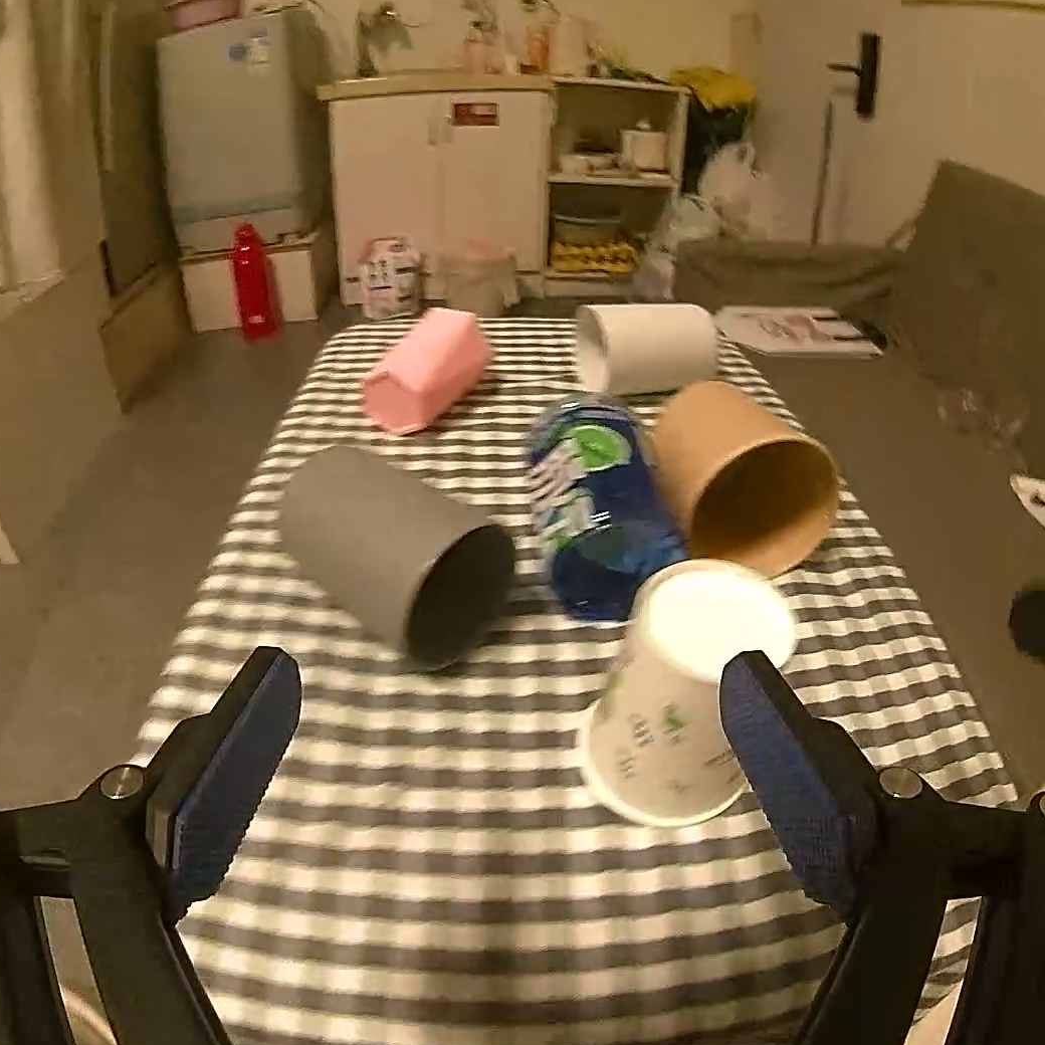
- Putting the brown paper cup seen at (x=752, y=489) and the pink cup seen at (x=444, y=354) in a lunchbox without changing their sideways order in the image, on which side does the pink cup seen at (x=444, y=354) end up: right or left?
- Left.
- One person says the brown paper cup seen at (x=752, y=489) is left of the pink cup seen at (x=444, y=354) in the camera view; another says right. Which word did the mistaken person use: right or left?
- Left.
- If this photo were mirrored horizontally, which would appear on the left, the white cup seen at (x=651, y=744) or the grey cup seen at (x=422, y=567)?
- The white cup.
- If you rotated the image a half turn, which side of the white cup seen at (x=651, y=744) would the grey cup seen at (x=422, y=567) be on, right or left?
- Right.
- If the camera focused exactly on the grey cup seen at (x=422, y=567), would the pink cup seen at (x=444, y=354) be blurred because it lies behind the focus or in front of the focus?
- Behind the focus.
